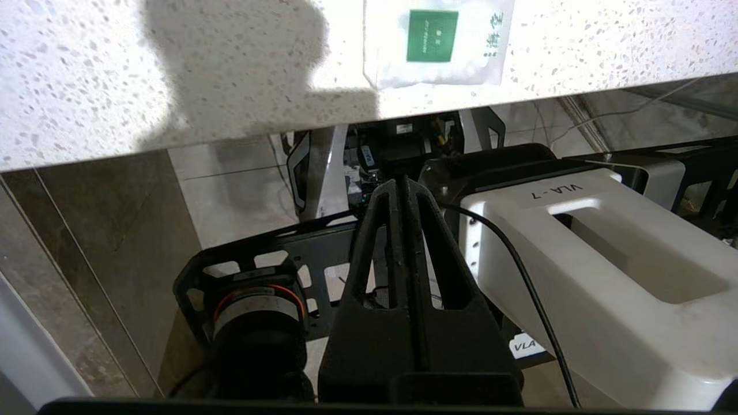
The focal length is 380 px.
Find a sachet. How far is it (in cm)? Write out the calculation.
Pixel: (438, 44)
Endpoints: (364, 44), (507, 44)
Apparent size = 507 − 364 = 143 px
Real size ≈ 9.3 cm
Distance = focal length × real size ÷ apparent size = 380 × 9.3 ÷ 143 = 24.7 cm
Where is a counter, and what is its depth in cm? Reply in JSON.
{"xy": [86, 87], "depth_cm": 21.0}
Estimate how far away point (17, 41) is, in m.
0.193
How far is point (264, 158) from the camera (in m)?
1.161
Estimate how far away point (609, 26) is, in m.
0.269
